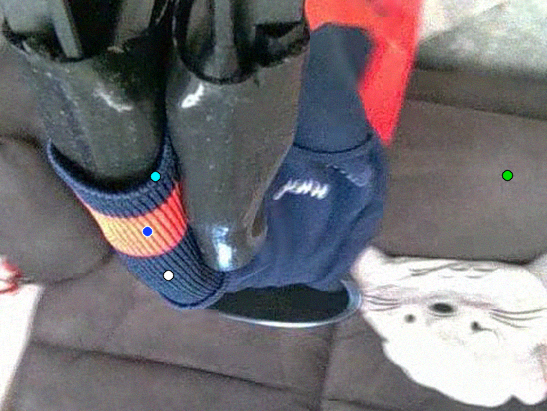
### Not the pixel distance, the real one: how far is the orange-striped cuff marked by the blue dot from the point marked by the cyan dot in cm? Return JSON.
{"answer_cm": 1.0}

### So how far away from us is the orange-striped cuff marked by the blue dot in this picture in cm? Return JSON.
{"answer_cm": 6.8}

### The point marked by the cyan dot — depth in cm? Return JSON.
{"answer_cm": 6.1}

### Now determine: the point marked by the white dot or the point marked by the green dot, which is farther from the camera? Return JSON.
{"answer": "point marked by the green dot"}

